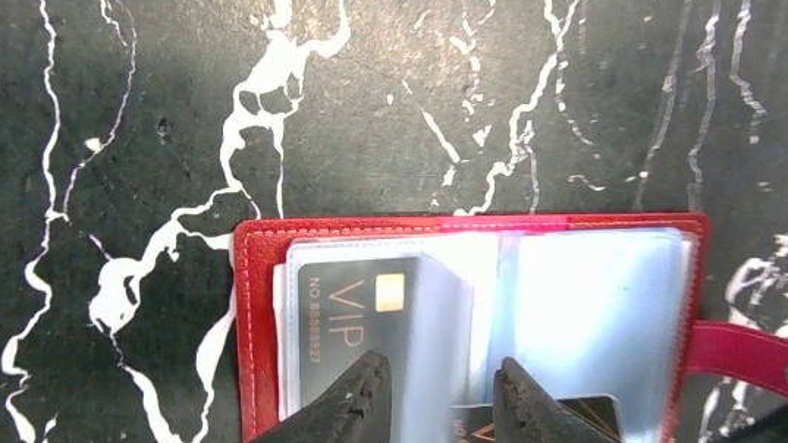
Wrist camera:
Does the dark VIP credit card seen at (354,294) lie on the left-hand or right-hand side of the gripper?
left

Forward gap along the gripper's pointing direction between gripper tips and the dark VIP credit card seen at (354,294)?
around 3.5 cm

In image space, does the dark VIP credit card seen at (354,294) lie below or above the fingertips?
above

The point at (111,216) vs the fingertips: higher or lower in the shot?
higher

